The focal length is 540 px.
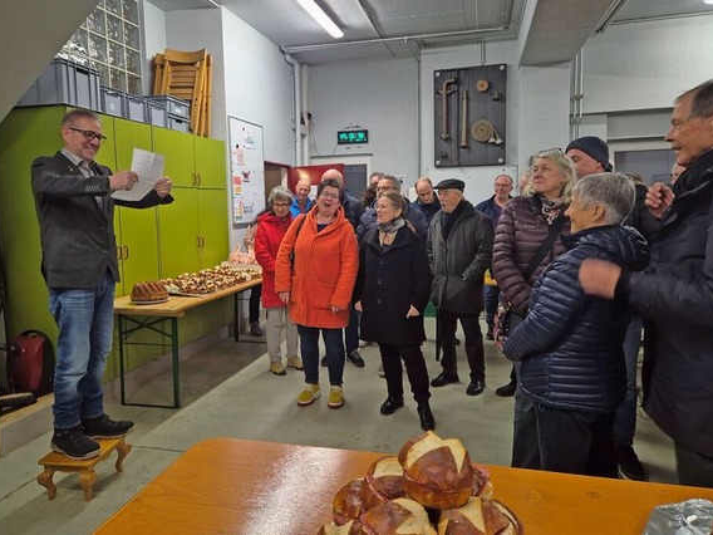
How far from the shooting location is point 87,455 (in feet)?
8.47

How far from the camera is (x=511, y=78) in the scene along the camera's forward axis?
707 cm

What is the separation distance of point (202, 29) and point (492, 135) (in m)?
3.78

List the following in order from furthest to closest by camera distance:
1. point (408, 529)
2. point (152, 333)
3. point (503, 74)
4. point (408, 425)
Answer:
point (503, 74) > point (152, 333) > point (408, 425) > point (408, 529)

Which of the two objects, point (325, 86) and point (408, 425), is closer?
point (408, 425)

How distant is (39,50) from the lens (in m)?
3.05

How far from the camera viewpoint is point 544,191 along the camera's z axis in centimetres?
252

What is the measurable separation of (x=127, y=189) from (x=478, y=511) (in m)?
2.30

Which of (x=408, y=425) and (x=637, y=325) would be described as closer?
(x=637, y=325)

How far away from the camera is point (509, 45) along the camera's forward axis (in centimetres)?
709

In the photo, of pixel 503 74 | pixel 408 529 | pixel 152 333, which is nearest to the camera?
pixel 408 529

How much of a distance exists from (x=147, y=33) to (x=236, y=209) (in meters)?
1.93

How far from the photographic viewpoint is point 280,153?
24.0 ft

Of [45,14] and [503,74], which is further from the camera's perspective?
[503,74]

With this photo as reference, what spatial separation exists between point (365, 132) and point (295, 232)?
15.1 ft

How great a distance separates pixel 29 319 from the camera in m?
3.58

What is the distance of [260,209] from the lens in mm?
6530

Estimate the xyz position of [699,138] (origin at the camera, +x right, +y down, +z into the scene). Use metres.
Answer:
(0.95, -0.36, 1.49)

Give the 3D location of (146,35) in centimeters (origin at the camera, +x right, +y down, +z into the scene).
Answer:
(-208, -229, 534)

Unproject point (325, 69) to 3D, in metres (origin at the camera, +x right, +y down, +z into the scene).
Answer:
(-0.46, -2.95, 8.05)

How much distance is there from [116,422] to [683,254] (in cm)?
279

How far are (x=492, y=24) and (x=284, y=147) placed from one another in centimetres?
310

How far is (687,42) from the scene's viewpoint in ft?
21.3
